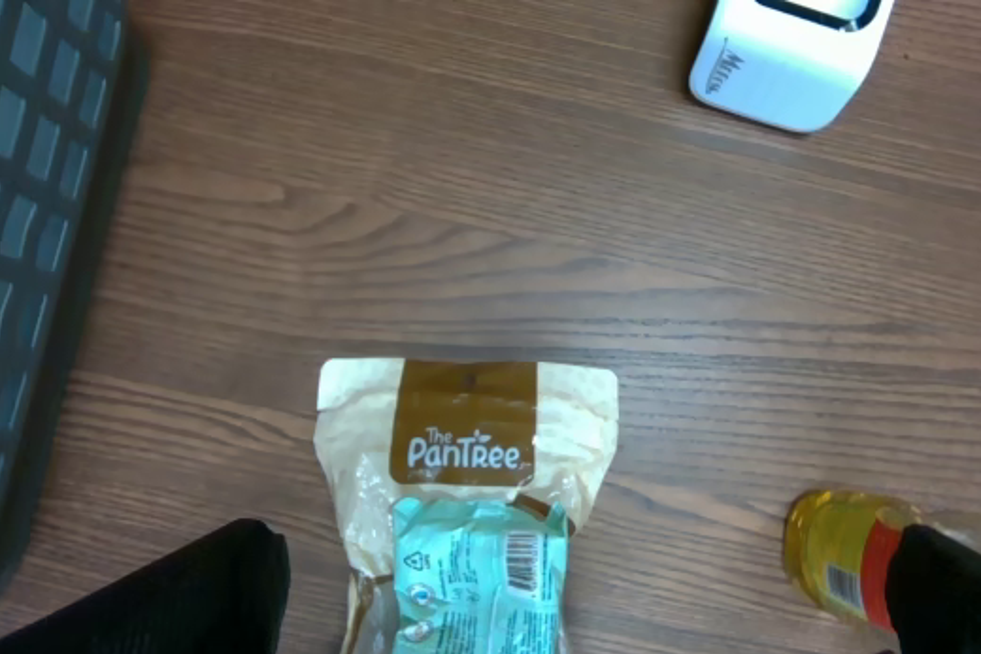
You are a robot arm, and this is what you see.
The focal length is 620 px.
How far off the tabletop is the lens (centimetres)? 34.2 centimetres
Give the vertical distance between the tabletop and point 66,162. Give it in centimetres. 6.1 centimetres
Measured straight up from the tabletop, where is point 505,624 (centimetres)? 5.6 centimetres
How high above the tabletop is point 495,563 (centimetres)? 5.8 centimetres
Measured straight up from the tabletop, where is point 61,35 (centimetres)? 8.3 centimetres
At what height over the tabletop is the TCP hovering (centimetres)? 24.3 centimetres
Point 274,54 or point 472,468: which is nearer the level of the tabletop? point 274,54
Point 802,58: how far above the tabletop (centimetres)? 5.7 centimetres
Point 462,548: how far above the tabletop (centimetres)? 5.6 centimetres
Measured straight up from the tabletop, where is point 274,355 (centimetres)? 0.0 centimetres
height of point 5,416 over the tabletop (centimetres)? 5.4 centimetres
